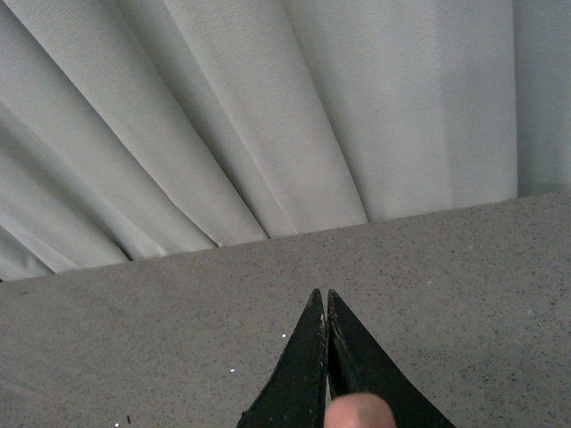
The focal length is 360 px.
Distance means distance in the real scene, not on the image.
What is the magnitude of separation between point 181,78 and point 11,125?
0.23 metres

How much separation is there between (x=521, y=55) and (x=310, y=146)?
0.20m

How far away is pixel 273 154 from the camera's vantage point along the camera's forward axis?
1.234ft

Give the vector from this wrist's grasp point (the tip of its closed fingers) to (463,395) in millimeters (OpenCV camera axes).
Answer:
(134, 119, 181)

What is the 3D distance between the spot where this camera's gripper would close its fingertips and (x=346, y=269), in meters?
0.32

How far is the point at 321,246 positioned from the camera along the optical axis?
0.45 m

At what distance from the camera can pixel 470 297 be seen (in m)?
0.33

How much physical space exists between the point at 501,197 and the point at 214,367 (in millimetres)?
370

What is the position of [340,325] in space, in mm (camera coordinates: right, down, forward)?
(12, 24, 81)

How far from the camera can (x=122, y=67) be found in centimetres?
32.9

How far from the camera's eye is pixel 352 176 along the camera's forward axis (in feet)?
1.39

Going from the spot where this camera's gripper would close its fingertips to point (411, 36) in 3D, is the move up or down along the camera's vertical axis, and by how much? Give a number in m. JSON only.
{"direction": "up", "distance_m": 0.167}

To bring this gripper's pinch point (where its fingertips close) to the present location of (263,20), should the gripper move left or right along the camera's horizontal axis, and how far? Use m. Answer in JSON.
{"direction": "left", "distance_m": 0.026}

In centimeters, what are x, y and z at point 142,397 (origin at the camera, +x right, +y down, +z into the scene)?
(-16.5, 20.6, 40.6)

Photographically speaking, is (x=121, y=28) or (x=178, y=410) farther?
(x=178, y=410)

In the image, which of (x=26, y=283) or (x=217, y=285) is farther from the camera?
(x=26, y=283)

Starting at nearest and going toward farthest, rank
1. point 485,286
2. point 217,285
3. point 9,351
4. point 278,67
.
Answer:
point 278,67, point 485,286, point 217,285, point 9,351

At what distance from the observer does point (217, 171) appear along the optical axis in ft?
1.41

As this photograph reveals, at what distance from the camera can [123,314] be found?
0.52 meters

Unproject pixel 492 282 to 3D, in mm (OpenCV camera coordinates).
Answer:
(195, 60, 332)

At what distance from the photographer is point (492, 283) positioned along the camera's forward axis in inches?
13.05

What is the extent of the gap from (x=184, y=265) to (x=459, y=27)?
448 mm

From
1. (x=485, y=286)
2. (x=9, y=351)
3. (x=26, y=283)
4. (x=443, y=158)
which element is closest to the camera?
(x=485, y=286)

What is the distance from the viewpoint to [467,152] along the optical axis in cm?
34.6

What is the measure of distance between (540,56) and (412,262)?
8.70 inches

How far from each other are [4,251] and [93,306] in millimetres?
246

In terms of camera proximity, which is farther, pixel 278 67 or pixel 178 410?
pixel 178 410
